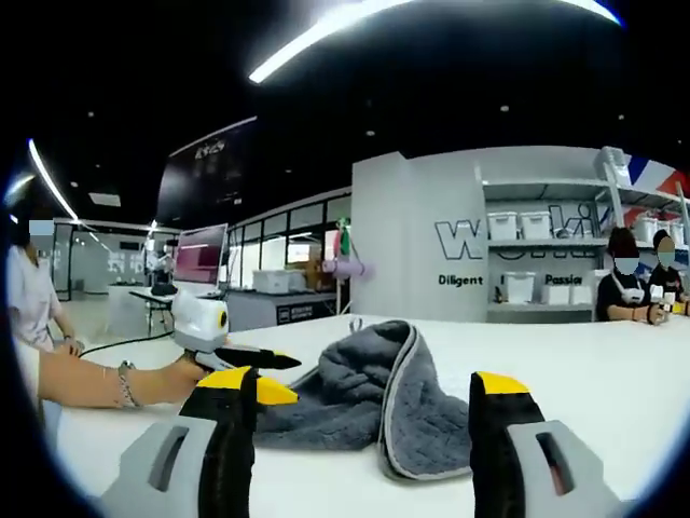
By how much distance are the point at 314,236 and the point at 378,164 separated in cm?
196.5

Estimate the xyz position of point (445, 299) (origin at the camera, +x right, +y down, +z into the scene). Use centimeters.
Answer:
(100.5, 33.9, 248.9)

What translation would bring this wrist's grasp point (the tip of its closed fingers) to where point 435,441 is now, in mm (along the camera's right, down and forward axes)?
(68, 122, 49)

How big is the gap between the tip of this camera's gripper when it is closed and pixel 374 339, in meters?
0.218

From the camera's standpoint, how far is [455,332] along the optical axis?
0.728 meters

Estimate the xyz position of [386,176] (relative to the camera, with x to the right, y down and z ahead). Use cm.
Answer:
(36.8, -123.0, 281.7)

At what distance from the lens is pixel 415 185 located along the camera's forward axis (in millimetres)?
2697

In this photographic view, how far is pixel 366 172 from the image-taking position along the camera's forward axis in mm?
2959

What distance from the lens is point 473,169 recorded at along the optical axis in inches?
91.34

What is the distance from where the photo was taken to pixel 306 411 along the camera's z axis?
0.242 meters

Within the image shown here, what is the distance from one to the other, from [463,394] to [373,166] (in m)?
3.074

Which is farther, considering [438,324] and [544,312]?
[544,312]

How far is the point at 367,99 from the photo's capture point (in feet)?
6.404

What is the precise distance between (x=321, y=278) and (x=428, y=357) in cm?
267.0

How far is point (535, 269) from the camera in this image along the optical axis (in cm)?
192.6

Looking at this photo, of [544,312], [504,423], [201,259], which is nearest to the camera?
[504,423]

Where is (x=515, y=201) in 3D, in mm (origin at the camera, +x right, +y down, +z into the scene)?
(1738, -760, 2008)

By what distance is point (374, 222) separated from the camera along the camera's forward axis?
2892 mm

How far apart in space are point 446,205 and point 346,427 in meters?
2.706

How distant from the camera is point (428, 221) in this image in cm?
261.4

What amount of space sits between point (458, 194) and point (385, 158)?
1114 millimetres

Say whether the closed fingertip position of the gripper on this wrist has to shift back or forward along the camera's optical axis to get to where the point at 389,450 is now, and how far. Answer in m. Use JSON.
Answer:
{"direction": "forward", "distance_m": 0.033}

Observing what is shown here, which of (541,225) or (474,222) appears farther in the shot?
(474,222)

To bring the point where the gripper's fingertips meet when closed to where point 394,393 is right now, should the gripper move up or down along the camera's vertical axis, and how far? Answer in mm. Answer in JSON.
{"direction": "down", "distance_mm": 89}

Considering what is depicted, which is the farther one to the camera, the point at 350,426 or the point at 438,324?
the point at 438,324

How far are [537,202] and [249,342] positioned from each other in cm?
279.5

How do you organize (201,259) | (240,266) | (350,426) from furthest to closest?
(240,266)
(201,259)
(350,426)
